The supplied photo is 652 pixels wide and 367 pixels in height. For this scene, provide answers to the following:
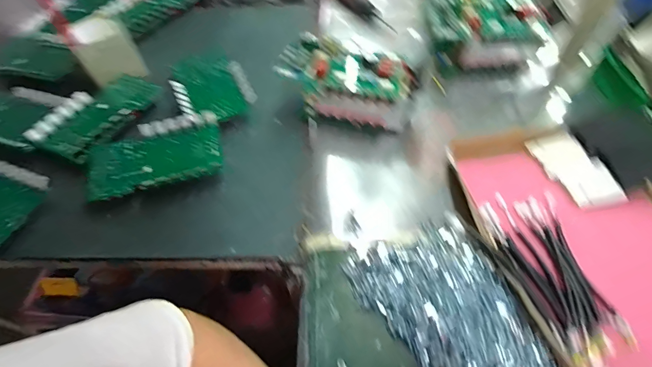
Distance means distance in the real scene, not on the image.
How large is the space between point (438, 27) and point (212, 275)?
0.797 meters

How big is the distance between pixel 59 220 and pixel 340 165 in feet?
1.682

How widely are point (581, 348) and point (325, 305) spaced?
317 millimetres

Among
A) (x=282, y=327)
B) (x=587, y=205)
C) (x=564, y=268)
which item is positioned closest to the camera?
(x=564, y=268)

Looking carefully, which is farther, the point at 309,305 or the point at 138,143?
the point at 138,143

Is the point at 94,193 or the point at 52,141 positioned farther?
the point at 52,141

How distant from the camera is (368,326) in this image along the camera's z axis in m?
0.501

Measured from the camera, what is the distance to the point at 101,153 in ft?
2.275

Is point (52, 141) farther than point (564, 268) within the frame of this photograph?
Yes

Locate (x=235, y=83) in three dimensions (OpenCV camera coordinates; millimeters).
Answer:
(-197, -219, 792)

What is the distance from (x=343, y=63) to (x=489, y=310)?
49.5cm

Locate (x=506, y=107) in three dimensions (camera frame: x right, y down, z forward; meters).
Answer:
(0.407, -0.172, 0.818)

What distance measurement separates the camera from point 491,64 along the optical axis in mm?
796

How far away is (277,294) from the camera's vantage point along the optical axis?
3.094 feet

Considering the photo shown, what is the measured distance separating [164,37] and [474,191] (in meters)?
0.906

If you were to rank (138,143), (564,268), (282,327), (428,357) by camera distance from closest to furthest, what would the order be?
1. (428,357)
2. (564,268)
3. (138,143)
4. (282,327)

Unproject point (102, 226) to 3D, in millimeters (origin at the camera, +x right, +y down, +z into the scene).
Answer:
(-383, 74, 622)

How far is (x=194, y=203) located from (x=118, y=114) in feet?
0.883

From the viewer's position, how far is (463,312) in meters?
0.471

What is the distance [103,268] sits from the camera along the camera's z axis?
76.0cm

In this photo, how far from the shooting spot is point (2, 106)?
813 mm

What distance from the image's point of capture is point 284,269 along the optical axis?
574 mm

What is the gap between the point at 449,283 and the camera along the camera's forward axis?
501 millimetres
